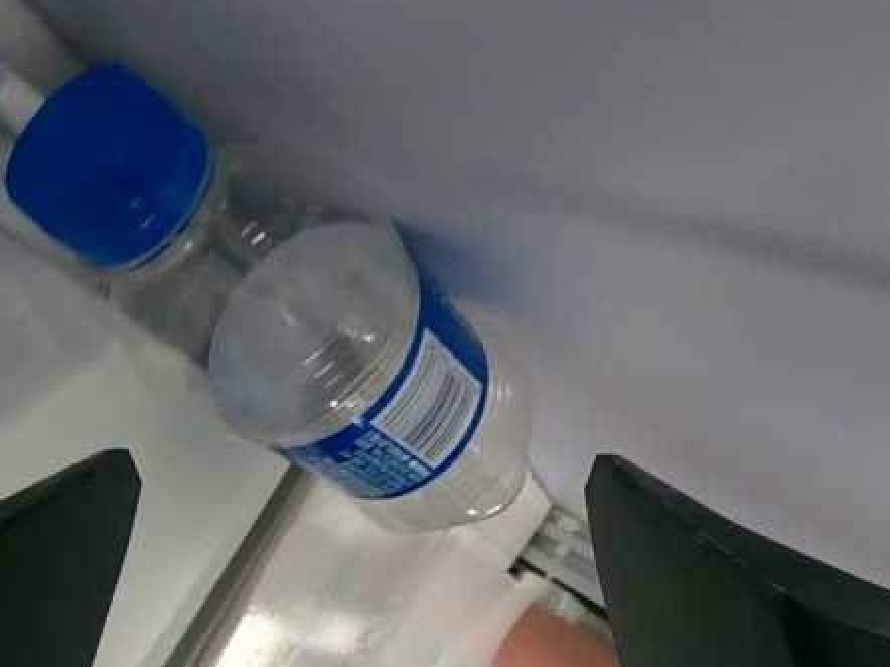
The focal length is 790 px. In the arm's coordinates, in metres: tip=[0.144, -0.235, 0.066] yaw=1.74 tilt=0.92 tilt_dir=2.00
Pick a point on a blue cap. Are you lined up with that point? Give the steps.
Blue cap: pixel (109, 164)
Spot straight below the gripper: (142, 344)
Gap right in the picture ≈ -0.015 m
Gap up in the picture ≈ 0.056 m
Picture right, in the arm's axes = (cos(yaw), sin(yaw)) = (cos(1.74), sin(1.74)) = (-0.168, 0.986)
Picture up, in the arm's axes = (-sin(yaw), cos(yaw)) = (-0.986, -0.168)
Move = gap right × picture right + gap up × picture up = -0.015 × (-0.168, 0.986) + 0.056 × (-0.986, -0.168) = (-0.053, -0.024) m
Target = tip + move = (0.144, -0.235) + (-0.053, -0.024) = (0.091, -0.259) m
Distance to move = √((-0.053)² + (-0.024)²) = 0.058 m
Lined up (within 0.02 m)? 0.058 ≥ 0.02, so no
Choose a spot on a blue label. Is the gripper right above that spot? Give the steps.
Blue label: pixel (401, 406)
Spot straight below the gripper: (142, 344)
Gap right in the picture ≈ 0.025 m
Gap up in the picture ≈ -0.004 m
Picture right, in the arm's axes = (cos(yaw), sin(yaw)) = (cos(1.74), sin(1.74)) = (-0.168, 0.986)
Picture up, in the arm's axes = (-sin(yaw), cos(yaw)) = (-0.986, -0.168)
Move = gap right × picture right + gap up × picture up = 0.025 × (-0.168, 0.986) + (-0.004) × (-0.986, -0.168) = (0.000, 0.025) m
Target = tip + move = (0.144, -0.235) + (0.000, 0.025) = (0.144, -0.210) m
Distance to move = √(0.000² + 0.025²) = 0.025 m
Lined up (within 0.02 m)? 0.025 ≥ 0.02, so no
